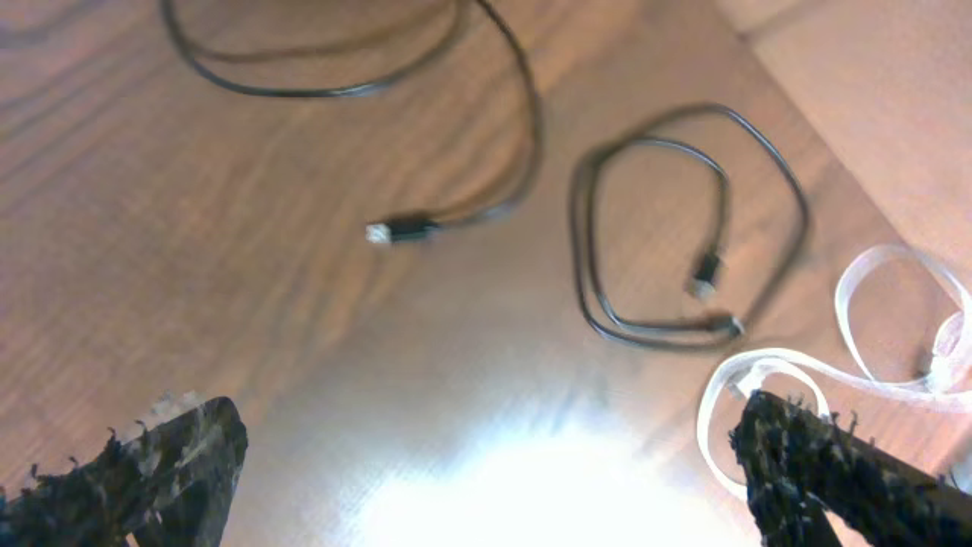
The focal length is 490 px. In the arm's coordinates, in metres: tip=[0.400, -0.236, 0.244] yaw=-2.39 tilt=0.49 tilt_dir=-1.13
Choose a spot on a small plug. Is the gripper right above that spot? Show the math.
Small plug: at (413, 227)
Going straight down, the gripper lands at: (423, 334)
Offset right in the image ≈ -0.007 m
Offset up in the image ≈ 0.074 m
Image right, in the arm's axes = (cos(yaw), sin(yaw)) = (cos(-2.39), sin(-2.39)) = (-0.731, -0.683)
Image up, in the arm's axes = (-sin(yaw), cos(yaw)) = (0.683, -0.731)
Move = offset right · image right + offset up · image up = -0.007 · (-0.731, -0.683) + 0.074 · (0.683, -0.731) = (0.056, -0.049) m
New position = tip + move = (0.400, -0.236) + (0.056, -0.049) = (0.456, -0.285) m
Distance to move = √(0.056² + (-0.049)²) = 0.074 m
Lined up (within 0.02 m)? 0.074 ≥ 0.02, so no
